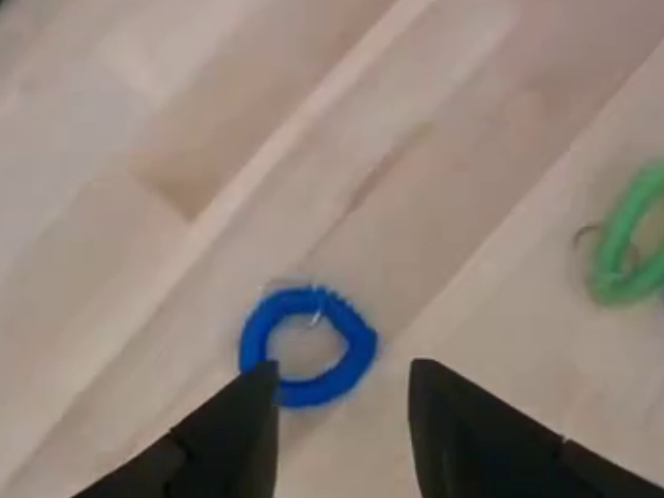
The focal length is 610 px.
Q: Along the gripper's forward direction, how far do the fingertips have left to the blue keychain near column 305, row 300 in cm? No need to be exact.
A: 12 cm.
